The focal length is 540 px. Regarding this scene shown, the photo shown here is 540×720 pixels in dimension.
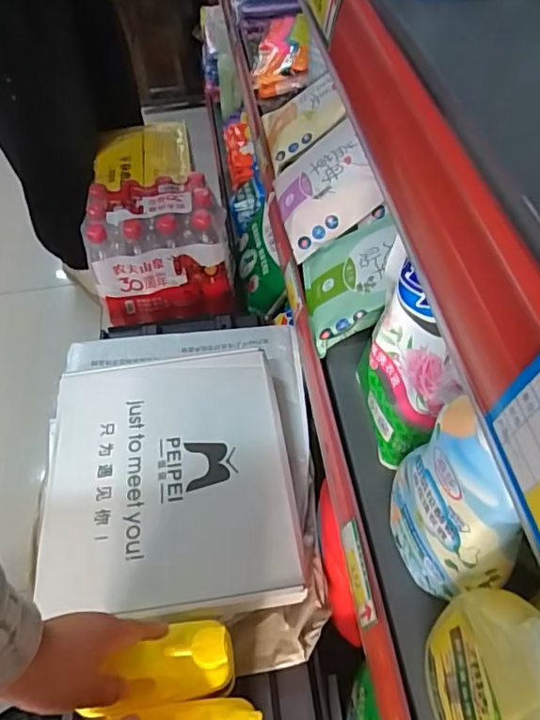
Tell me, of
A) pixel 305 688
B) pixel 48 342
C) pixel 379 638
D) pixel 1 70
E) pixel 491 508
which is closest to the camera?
pixel 491 508

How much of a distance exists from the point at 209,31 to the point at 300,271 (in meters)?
1.365

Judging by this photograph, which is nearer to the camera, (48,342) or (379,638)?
(379,638)

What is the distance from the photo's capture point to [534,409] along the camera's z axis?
5.47 inches

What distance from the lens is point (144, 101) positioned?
1.970 metres

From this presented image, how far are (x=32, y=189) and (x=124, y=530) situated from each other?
0.932m

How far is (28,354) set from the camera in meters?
1.647

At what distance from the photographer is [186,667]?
0.472 meters

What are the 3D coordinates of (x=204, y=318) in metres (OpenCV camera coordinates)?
(-0.125, -0.080, 1.029)

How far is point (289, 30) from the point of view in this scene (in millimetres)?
952

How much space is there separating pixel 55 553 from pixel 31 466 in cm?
110.1

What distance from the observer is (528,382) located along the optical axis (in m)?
0.141

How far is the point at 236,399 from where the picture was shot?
78.6 centimetres

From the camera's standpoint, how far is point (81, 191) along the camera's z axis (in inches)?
49.57

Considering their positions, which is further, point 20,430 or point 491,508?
point 20,430

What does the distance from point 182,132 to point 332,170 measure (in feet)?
2.151

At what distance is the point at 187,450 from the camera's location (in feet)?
2.424

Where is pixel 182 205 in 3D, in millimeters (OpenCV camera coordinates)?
(-154, -274, 958)

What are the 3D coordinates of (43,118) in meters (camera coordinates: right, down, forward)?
(-0.466, -0.497, 1.112)

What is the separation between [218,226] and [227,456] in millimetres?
455

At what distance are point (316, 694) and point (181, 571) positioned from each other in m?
0.226

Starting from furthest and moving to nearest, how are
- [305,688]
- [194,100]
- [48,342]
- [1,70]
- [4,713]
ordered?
[194,100] > [48,342] > [1,70] > [4,713] > [305,688]
